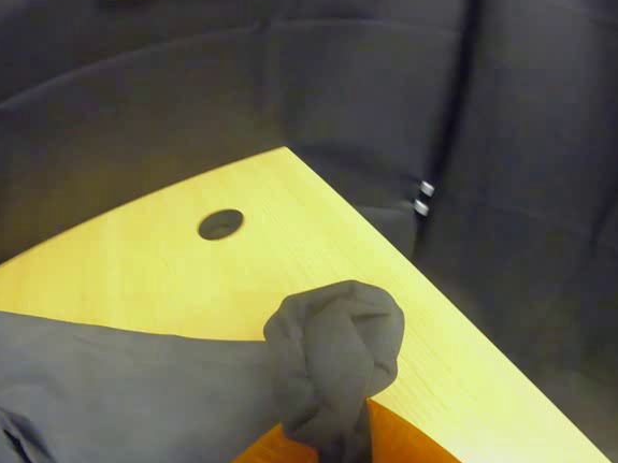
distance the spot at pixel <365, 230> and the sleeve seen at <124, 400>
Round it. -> Approximately 29 centimeters.
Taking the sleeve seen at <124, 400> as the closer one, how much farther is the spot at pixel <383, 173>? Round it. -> Estimated 37 centimeters.
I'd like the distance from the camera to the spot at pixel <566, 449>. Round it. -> I'd say 13 centimeters.
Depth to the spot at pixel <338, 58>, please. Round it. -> I'd estimate 42 centimeters.
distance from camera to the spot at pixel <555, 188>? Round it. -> The depth is 40 centimeters.
